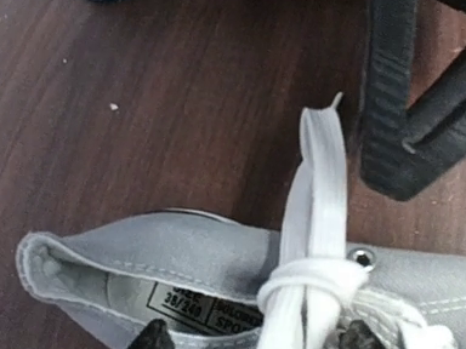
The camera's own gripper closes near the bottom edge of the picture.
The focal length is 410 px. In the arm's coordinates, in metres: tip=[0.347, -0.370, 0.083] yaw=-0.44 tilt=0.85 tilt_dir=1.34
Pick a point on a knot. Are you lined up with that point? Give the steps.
Knot: at (337, 278)
Where the gripper would land if lowered straight down: (257, 341)
Error right in the image: about 0.020 m
Error up in the image: about 0.016 m
Image right, in the arm's axes = (cos(yaw), sin(yaw)) = (cos(-0.44), sin(-0.44)) = (0.905, -0.426)
Image up, in the arm's axes = (-sin(yaw), cos(yaw)) = (0.426, 0.905)
Move = error right * image right + error up * image up = 0.020 * (0.905, -0.426) + 0.016 * (0.426, 0.905) = (0.025, 0.006) m
New position = tip + move = (0.347, -0.370) + (0.025, 0.006) = (0.372, -0.364) m
Distance to move = sqrt(0.025^2 + 0.006^2) = 0.026 m
Lined up (within 0.02 m)? 0.026 >= 0.02, so no
